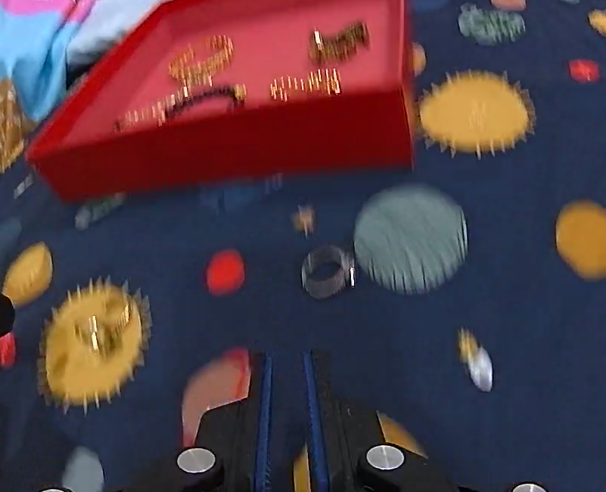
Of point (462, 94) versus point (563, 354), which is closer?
point (563, 354)

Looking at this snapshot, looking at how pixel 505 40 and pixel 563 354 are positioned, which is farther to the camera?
pixel 505 40

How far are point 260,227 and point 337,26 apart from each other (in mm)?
219

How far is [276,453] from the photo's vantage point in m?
0.158

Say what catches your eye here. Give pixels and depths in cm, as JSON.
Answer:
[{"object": "planet-print bedspread", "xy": [586, 351], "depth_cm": 14.6}]

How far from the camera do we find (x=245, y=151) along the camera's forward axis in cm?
23.6

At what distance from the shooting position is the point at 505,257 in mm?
181

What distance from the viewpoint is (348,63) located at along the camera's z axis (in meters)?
0.311

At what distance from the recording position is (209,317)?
8.13 inches

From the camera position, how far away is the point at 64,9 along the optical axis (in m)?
0.503

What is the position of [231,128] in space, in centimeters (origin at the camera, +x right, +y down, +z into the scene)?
(-3.5, -5.8, 22.5)

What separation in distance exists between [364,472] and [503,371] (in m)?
0.100

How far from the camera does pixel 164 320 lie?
213 mm

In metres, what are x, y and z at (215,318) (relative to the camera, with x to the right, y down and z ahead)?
(-0.039, 0.032, 0.206)

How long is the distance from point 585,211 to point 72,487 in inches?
10.10

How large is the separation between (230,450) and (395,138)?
16.9cm

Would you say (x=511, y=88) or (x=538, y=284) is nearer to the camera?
(x=538, y=284)

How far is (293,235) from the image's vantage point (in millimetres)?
221
